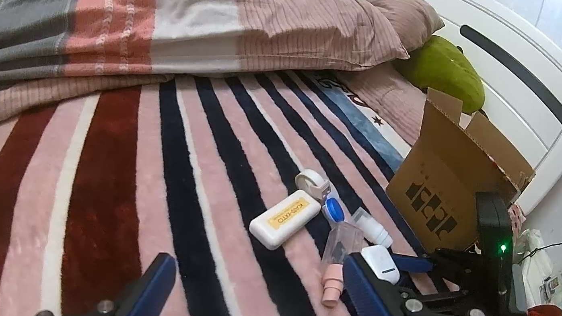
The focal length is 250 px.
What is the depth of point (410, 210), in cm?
30.6
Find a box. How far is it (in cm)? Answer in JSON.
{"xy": [451, 164], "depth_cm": 22.8}
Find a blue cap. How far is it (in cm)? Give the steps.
Pixel: (333, 205)
Endpoints: (329, 197), (340, 222)
Size in pixels = sqrt((340 - 329)**2 + (222 - 197)**2) = 27 px
Physical size ~ 3.1 cm
Depth = focal length * physical size / size in pixels = 250 * 3.1 / 27 = 28.7 cm
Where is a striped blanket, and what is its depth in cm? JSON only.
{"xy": [58, 204], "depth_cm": 19.0}
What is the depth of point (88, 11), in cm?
25.7
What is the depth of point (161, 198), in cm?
23.7
